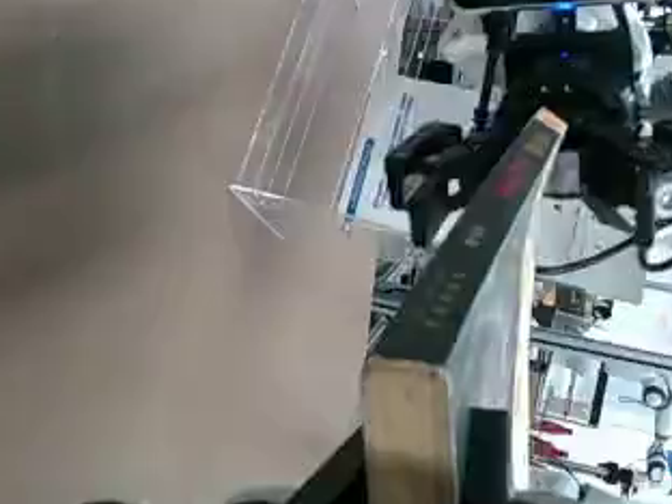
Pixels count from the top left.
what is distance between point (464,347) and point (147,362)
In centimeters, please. Straight line: 65.9 cm.
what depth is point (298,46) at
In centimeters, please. 89.9 cm.
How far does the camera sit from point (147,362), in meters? It's 0.756 m away.
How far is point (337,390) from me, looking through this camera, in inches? Looks like 51.1 in.
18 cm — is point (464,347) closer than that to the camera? yes
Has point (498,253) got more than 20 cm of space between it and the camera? no
